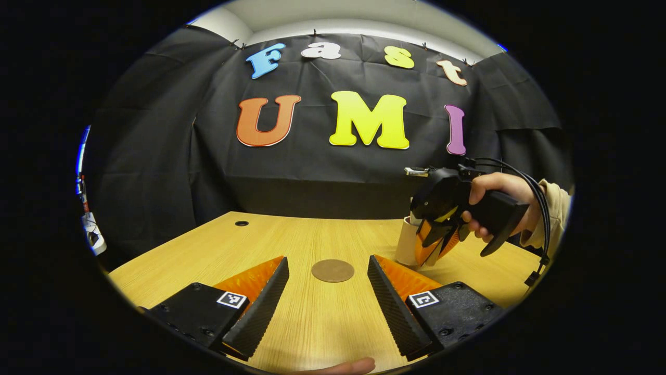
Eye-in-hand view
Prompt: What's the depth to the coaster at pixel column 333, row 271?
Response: ~0.305 m.

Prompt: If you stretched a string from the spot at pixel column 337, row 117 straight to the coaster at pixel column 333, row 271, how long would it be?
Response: ~0.625 m.

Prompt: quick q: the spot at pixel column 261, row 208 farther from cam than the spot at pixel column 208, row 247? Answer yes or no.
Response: Yes.

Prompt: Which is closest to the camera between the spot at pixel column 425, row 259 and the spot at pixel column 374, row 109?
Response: The spot at pixel column 425, row 259.

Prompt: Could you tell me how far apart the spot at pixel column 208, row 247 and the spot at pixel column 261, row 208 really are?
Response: ~0.356 m.

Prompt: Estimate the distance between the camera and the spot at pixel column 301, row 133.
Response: ~0.636 m.

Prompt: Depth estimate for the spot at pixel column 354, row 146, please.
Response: ~0.645 m.

